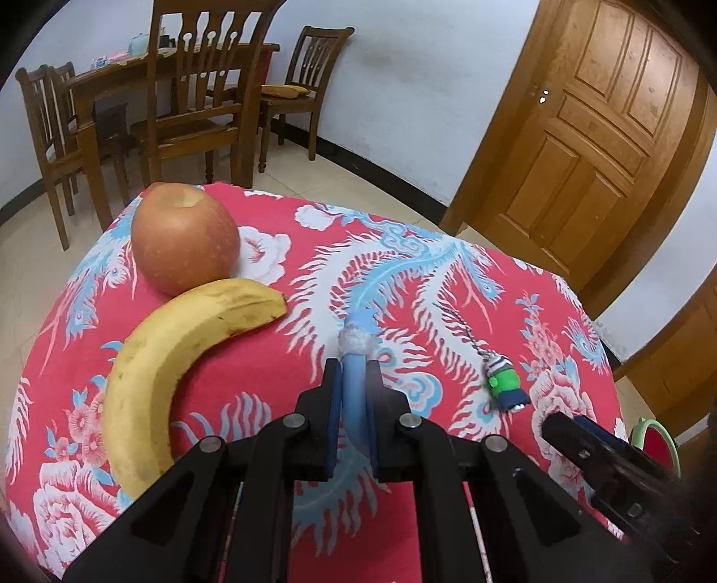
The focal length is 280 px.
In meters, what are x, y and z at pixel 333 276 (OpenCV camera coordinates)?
(-0.017, -0.016, 0.207)

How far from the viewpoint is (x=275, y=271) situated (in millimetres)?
194

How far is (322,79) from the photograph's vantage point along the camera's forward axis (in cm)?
118.8

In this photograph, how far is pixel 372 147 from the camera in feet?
4.663

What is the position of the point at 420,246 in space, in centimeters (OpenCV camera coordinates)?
(6.3, -5.0, 26.3)

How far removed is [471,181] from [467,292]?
1.158m

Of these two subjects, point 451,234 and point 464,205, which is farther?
point 451,234

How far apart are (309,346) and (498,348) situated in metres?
0.150

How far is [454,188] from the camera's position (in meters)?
1.260

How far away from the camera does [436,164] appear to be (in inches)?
49.12

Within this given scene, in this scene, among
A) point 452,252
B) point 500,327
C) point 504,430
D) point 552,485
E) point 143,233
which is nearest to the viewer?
point 552,485

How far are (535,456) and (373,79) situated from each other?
1.658 m

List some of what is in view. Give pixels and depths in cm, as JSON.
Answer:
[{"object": "banana", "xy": [179, 341], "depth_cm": 11.1}, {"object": "apple", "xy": [184, 240], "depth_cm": 12.6}, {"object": "blue wrapper", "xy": [354, 359], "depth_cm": 11.6}, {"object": "toy", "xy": [504, 386], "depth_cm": 16.0}, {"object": "red floral tablecloth", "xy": [441, 273], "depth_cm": 24.5}]

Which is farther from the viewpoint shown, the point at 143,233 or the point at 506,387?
the point at 506,387

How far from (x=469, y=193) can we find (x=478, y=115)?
40.2cm

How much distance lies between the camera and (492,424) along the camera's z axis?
155 millimetres

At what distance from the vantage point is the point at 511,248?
1.388 m

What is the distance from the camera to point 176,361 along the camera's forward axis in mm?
108
